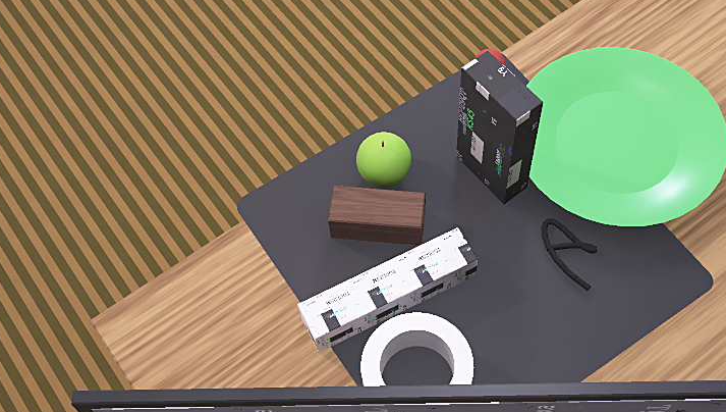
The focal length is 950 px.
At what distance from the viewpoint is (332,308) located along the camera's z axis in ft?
3.30

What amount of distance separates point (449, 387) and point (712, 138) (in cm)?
71.0

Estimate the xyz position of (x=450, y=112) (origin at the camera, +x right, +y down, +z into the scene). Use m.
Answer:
(0.107, -0.114, 1.167)

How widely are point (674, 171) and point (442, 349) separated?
0.35 metres

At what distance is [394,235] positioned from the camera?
1.07 meters

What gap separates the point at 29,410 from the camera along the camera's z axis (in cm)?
165.9

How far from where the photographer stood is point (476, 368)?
1010mm

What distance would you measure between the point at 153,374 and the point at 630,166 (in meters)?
0.59

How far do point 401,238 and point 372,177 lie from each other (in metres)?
0.08

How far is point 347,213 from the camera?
1.06 metres

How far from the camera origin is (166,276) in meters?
1.08

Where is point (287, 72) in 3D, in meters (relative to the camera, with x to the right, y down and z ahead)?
(-0.156, -0.275, 1.975)

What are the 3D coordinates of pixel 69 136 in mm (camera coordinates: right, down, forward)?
(-589, -140, 1929)

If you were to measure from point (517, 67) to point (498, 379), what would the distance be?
1.337ft

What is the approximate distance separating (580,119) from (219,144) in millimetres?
931

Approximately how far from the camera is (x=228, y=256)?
109.0cm

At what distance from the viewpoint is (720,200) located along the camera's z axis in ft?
3.58

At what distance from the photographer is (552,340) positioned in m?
1.02
